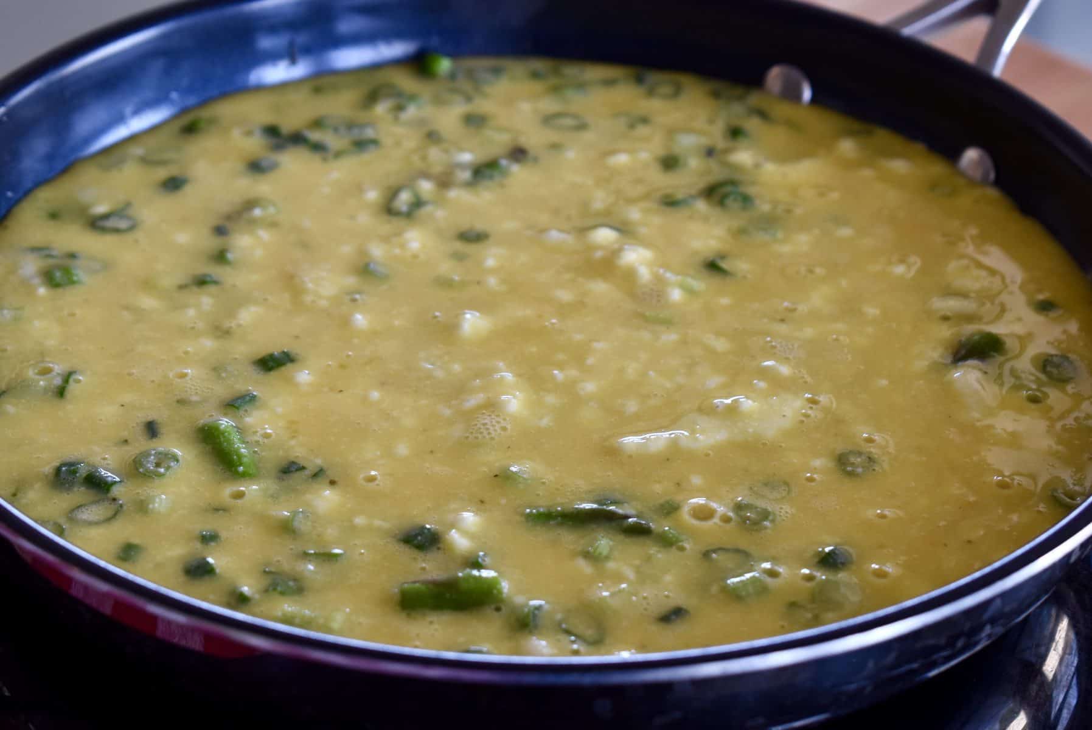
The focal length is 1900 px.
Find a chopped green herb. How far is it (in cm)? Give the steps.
Pixel: (578, 514)
Endpoints: (523, 515), (632, 513)
Span in the image = sqrt((632 - 523)**2 + (515 - 513)**2) = 109 px
Physical span ~ 2.8 cm
Distance = focal length * physical span / span in the image = 1900 * 2.8 / 109 = 48.8 cm
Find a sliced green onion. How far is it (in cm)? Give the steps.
Pixel: (453, 592)
Endpoints: (399, 598), (507, 586)
Span in the image = sqrt((507 - 399)**2 + (598 - 586)**2) = 109 px
Physical span ~ 2.7 cm
Distance = focal length * physical span / span in the image = 1900 * 2.7 / 109 = 47.1 cm
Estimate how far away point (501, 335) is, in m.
0.570
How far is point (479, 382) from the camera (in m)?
0.545
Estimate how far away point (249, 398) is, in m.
0.537
